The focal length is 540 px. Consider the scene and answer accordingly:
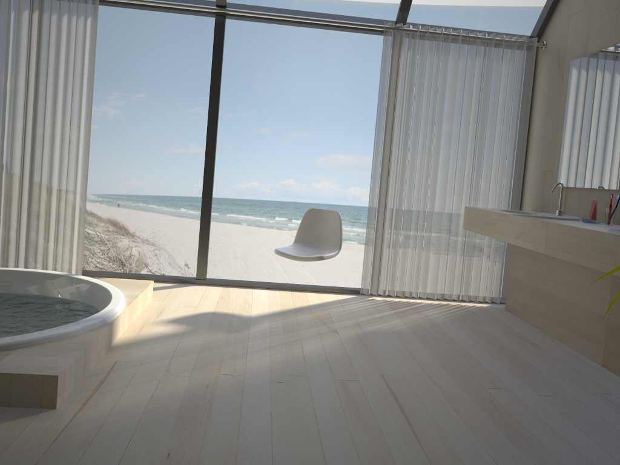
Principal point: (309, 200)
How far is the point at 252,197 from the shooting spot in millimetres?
14363

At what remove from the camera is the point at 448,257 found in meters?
4.21

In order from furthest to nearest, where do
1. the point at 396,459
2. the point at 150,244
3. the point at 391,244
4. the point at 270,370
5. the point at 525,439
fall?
the point at 150,244 → the point at 391,244 → the point at 270,370 → the point at 525,439 → the point at 396,459

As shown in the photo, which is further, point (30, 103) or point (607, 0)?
point (30, 103)

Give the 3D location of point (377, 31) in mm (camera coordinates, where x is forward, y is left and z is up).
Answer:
(4121, -519, 1301)

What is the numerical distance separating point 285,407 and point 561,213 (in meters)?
2.30

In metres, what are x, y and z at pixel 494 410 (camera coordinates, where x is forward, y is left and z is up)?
(2.25, -0.77, -0.88)

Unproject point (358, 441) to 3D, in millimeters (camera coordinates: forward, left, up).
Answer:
(1888, -172, -850)

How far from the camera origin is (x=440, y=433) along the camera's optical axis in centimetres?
200

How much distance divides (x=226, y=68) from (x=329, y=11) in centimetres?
310

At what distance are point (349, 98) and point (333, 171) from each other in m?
1.99

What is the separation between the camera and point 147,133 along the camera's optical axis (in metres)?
13.6

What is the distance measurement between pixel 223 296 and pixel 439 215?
5.73 feet

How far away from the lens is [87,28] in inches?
151

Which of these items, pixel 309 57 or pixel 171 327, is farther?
pixel 309 57

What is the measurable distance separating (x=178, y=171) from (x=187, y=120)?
134 cm

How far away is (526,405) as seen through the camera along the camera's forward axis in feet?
7.65

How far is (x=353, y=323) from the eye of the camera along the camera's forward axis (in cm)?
340

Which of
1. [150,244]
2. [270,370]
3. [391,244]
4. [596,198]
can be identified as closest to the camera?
[270,370]

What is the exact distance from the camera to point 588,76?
3480mm

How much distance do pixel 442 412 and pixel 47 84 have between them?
3.38m

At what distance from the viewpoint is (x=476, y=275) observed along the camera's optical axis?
420cm
